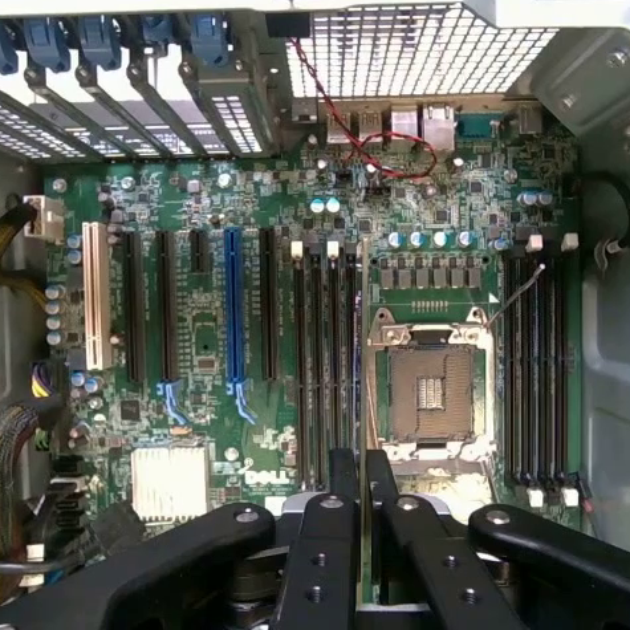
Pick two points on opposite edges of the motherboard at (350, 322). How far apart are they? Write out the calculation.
Physical size ≈ 31.6 cm
Edge pixels: (48, 326), (578, 319)
Size in the image = √((578 - 48)² + (326 - 319)²) = 530 px
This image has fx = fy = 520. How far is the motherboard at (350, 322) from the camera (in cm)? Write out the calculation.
Depth = focal length · physical size / size in the image = 520 · 31.6 / 530 = 31.0 cm
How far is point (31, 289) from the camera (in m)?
0.30
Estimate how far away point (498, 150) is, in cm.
30.9
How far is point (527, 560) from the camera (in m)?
0.10
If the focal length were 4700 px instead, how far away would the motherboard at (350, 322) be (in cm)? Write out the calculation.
Depth = focal length · physical size / size in the image = 4700 · 31.6 / 530 = 280.2 cm
